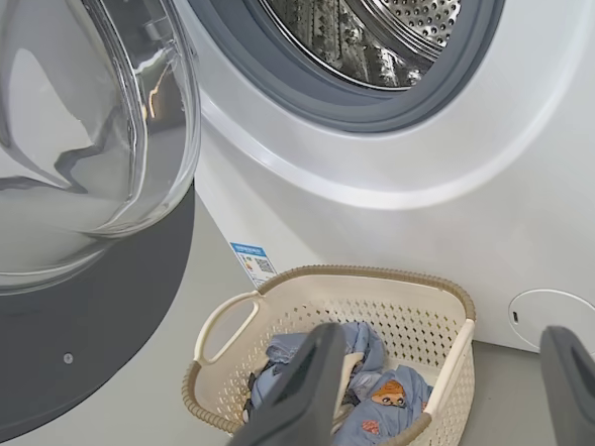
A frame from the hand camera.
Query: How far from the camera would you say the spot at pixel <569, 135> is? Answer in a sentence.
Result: It's roughly 35.1 cm from the lens.
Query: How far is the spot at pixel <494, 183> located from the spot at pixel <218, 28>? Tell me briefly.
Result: Around 30.9 cm, point to point.
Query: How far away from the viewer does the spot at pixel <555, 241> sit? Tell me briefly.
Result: Estimated at 41.8 cm.
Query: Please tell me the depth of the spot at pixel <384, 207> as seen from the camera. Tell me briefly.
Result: Looks like 53.1 cm.
